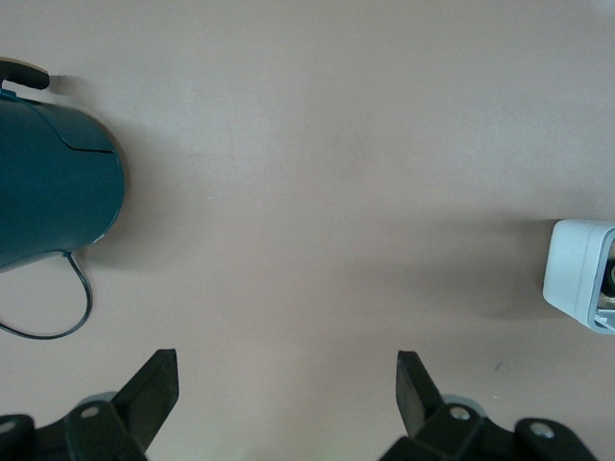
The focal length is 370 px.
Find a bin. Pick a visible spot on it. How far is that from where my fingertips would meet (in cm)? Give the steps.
Where the fingertips would meet: pixel (287, 375), depth: about 16.4 cm
Bin: pixel (578, 274), depth: about 52.8 cm
Forward = object depth - fingertip depth = 52.8 - 16.4 = 36.4 cm
Right of the fingertips: about 39.3 cm
Down from the fingertips: about -0.6 cm
Total distance = sqrt(forward^2 + right^2 + down^2) = sqrt(36.4^2 + 39.3^2 + (-0.6)^2) = 53.6 cm
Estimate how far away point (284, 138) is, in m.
0.580
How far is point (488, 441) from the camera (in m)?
0.100
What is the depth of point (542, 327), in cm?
62.6
